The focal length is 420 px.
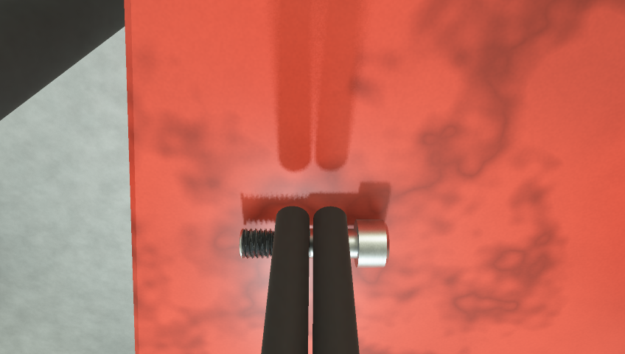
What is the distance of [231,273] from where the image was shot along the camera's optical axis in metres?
0.125

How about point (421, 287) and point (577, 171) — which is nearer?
point (577, 171)

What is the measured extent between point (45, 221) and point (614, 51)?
1356mm

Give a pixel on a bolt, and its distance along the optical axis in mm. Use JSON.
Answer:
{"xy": [361, 240], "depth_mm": 104}

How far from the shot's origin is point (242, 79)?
91 millimetres

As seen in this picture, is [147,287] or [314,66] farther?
[147,287]

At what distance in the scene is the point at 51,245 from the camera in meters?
1.221

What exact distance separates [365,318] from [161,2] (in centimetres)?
10.8

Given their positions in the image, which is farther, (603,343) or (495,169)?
(603,343)

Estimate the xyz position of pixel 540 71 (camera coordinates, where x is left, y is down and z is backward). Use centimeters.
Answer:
(-4.9, -2.3, -9.1)

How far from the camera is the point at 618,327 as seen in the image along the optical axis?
0.142m

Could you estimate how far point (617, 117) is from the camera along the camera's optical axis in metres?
0.098

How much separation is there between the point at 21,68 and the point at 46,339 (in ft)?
4.749

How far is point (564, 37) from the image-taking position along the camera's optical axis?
0.087 meters

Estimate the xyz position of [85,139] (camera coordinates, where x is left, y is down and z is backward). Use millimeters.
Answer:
(552, -92, -1026)

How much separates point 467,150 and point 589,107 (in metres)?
0.028

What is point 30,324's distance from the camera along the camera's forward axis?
55.85 inches

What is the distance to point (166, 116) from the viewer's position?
0.096 metres
